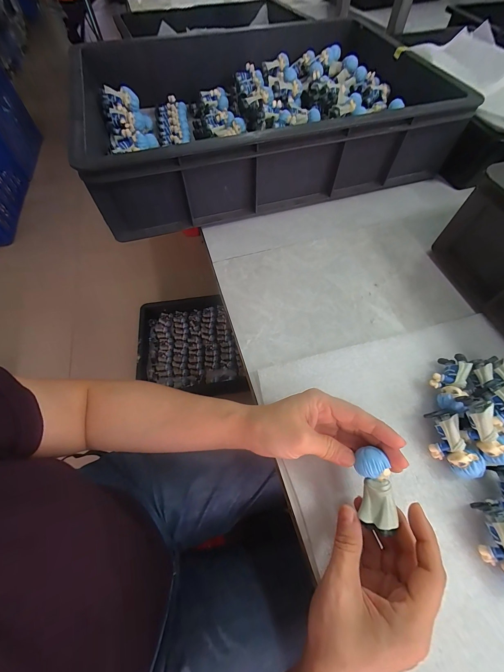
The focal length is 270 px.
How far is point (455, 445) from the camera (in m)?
0.25
